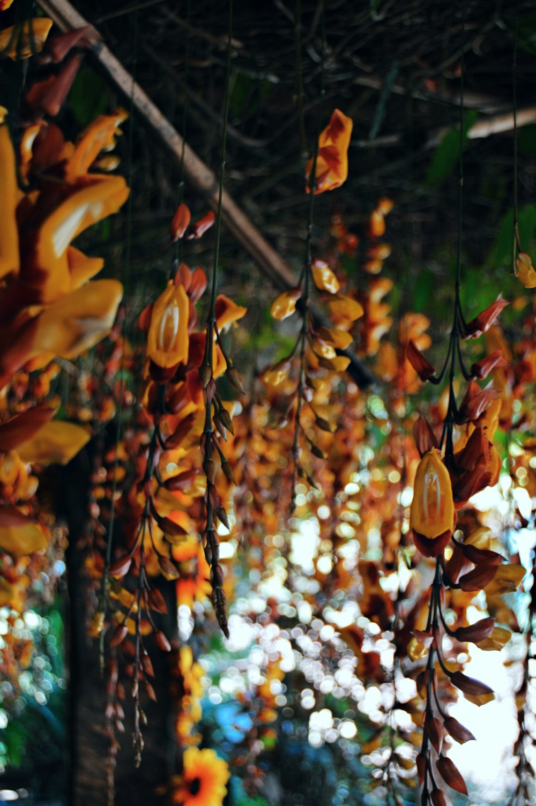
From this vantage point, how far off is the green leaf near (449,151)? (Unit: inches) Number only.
27.7
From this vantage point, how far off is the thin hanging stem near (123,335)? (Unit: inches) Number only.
18.8
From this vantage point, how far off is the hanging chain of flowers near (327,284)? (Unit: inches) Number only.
19.8
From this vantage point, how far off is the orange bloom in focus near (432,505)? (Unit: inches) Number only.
14.8
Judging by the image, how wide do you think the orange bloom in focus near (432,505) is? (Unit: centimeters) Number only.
1.8
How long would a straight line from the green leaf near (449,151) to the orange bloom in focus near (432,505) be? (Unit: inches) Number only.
16.5
